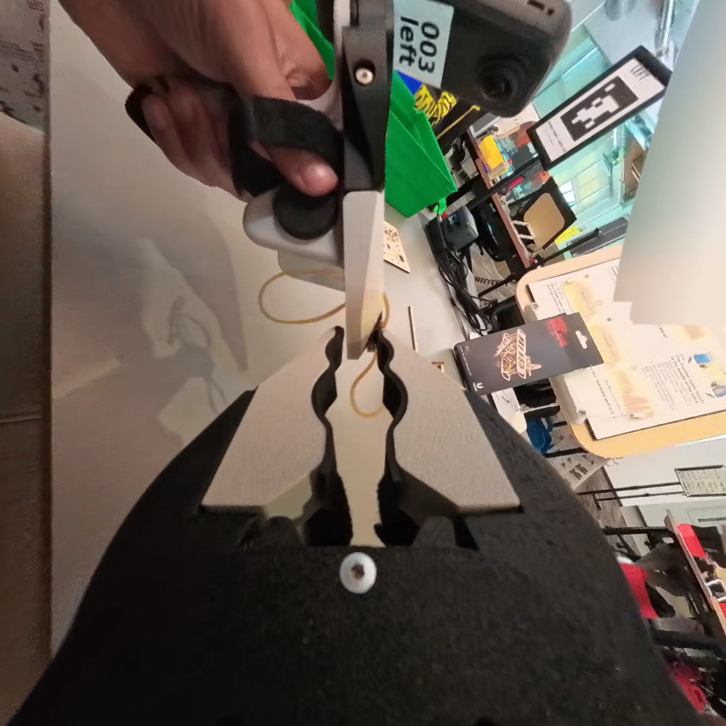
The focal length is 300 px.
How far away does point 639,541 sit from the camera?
15.524 ft

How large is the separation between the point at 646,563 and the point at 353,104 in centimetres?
512.8

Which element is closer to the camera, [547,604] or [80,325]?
[547,604]

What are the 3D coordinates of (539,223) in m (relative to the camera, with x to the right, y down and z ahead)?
(1.333, -1.053, 2.297)

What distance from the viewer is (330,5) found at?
14.5cm

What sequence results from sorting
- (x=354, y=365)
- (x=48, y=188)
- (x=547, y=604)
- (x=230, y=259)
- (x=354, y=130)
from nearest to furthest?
(x=547, y=604) → (x=354, y=130) → (x=48, y=188) → (x=230, y=259) → (x=354, y=365)

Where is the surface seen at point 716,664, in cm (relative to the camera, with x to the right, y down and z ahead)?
(325.1, 277.1, 280.3)

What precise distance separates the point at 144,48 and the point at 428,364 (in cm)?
17.2

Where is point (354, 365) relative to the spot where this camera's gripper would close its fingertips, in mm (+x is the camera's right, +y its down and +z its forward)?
(-8, 18, 160)

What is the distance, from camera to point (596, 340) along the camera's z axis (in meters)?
0.514

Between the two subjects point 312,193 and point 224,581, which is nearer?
point 224,581

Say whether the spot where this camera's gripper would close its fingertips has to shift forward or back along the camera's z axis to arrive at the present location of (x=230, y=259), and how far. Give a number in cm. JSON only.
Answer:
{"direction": "forward", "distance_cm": 9.2}

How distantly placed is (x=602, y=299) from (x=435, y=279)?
28.8 cm

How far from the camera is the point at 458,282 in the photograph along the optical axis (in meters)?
0.631

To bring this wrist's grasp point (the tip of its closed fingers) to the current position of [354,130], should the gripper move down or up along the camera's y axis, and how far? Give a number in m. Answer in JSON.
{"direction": "up", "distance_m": 0.069}

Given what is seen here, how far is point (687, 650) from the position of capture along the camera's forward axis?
3.143m

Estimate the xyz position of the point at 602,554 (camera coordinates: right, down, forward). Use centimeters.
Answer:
(4.4, 3.5, 5.6)

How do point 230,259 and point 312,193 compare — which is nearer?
point 312,193

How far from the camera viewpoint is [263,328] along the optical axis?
9.58 inches

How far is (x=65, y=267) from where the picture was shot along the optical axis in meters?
0.161

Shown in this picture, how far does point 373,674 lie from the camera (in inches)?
1.56

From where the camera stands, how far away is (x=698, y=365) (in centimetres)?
47.9

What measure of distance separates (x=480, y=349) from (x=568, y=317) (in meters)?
0.147

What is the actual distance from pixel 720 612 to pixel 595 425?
275.4cm

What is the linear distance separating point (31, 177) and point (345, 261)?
0.188 metres

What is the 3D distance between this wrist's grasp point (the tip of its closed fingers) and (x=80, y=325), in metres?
0.145

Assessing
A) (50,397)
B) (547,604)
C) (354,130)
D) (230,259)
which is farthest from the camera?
(230,259)
